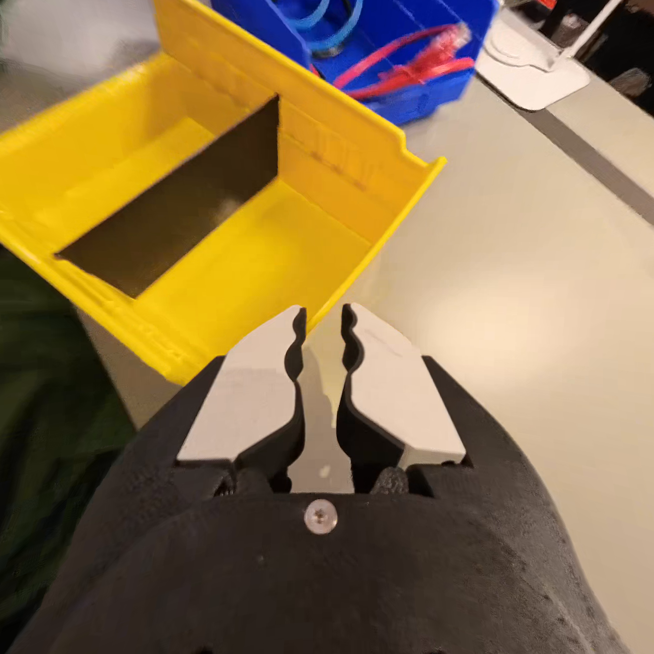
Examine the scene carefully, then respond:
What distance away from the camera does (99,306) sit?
0.147 m

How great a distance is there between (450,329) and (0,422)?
14.83 inches

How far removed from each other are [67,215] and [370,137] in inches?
10.56

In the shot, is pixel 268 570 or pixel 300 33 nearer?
pixel 268 570

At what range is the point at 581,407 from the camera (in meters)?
0.249

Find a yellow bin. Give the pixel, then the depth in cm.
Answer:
(354, 117), 19.4 cm

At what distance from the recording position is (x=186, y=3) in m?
0.203

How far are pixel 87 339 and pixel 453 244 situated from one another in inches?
15.67

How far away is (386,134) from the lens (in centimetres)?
18.9

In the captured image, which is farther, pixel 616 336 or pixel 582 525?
pixel 616 336

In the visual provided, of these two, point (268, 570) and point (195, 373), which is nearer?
point (268, 570)

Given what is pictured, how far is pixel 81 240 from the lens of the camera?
0.549 ft

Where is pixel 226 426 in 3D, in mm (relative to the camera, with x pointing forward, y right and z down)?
(70, -26, 25)

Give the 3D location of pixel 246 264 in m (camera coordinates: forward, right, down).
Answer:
(0.253, -0.074, -0.058)

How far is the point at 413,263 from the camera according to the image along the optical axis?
28.0 centimetres

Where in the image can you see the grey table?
(495, 283)

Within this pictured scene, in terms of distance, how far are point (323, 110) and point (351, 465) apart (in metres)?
0.264

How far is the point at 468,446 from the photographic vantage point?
66mm

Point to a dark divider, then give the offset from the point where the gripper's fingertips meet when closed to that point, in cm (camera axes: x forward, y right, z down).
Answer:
(184,201), offset (6.3, -10.7, -8.6)

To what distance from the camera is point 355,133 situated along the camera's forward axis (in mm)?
202
